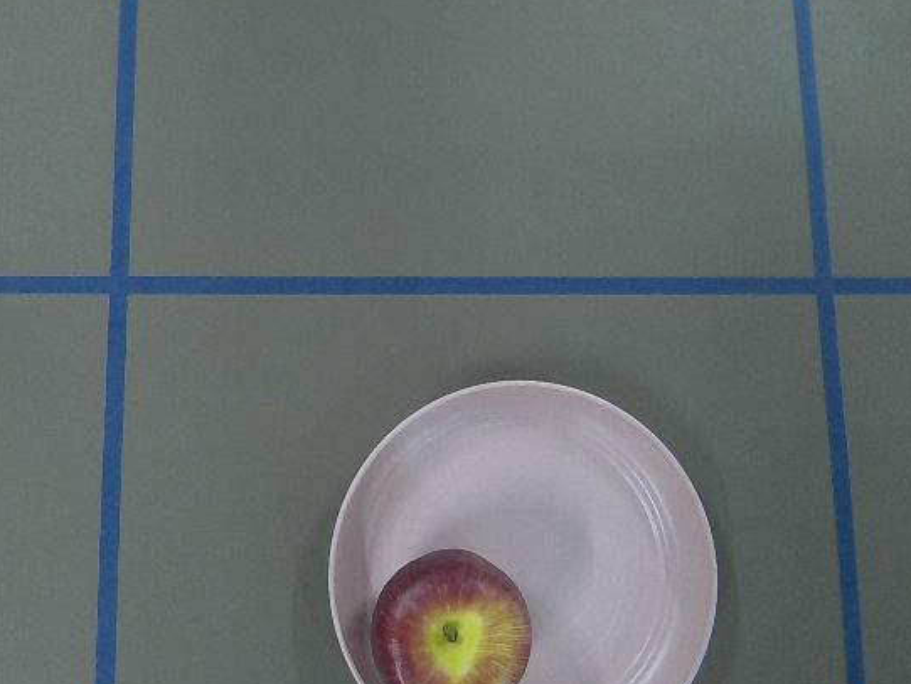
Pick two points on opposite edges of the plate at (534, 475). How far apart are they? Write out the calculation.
Real span ≈ 20.1 cm
Edge pixels: (329, 580), (716, 580)
Span in pixels = 716 - 329 = 387 px
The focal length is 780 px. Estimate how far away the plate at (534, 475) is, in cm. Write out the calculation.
Distance from the camera = focal length × real span / span in pixels = 780 × 20.1 / 387 = 40.5 cm
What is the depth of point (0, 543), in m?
0.419
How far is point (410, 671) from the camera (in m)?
0.351
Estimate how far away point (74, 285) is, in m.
0.437
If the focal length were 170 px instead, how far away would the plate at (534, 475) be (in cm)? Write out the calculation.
Distance from the camera = focal length × real span / span in pixels = 170 × 20.1 / 387 = 8.8 cm
